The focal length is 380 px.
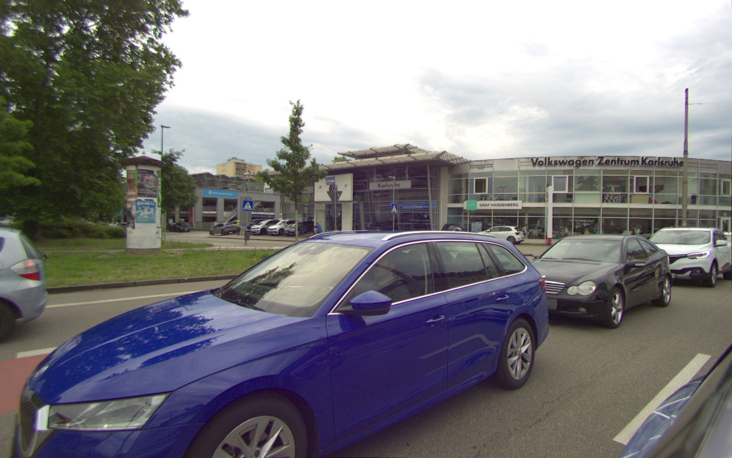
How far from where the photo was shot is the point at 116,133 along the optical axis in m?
23.8

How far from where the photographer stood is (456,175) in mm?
37723

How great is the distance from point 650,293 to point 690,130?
3195 centimetres

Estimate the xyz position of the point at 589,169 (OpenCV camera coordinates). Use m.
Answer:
(19.79, -4.60, 32.87)

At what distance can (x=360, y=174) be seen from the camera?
41.6 metres

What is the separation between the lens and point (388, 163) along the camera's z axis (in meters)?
36.3

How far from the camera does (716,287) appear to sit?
9.67 m

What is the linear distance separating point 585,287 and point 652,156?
33.7 m

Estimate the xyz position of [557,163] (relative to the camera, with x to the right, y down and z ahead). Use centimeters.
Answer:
(1670, -501, 3226)

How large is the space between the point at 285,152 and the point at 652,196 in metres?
33.7

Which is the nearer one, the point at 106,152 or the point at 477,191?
the point at 106,152

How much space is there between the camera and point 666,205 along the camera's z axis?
104 feet

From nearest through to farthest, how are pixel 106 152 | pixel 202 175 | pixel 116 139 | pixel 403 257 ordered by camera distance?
1. pixel 403 257
2. pixel 116 139
3. pixel 106 152
4. pixel 202 175

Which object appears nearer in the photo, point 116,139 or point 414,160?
point 116,139

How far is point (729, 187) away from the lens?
35.3 metres

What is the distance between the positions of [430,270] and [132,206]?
16459 millimetres

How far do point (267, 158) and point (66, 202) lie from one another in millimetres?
14445

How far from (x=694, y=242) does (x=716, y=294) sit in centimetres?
234

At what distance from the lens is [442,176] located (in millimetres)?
36967

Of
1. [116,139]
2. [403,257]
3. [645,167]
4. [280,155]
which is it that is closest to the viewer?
[403,257]

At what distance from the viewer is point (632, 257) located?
688cm

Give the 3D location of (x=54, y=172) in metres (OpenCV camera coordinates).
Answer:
(-18.25, -3.00, 22.55)

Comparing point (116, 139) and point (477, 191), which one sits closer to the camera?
point (116, 139)
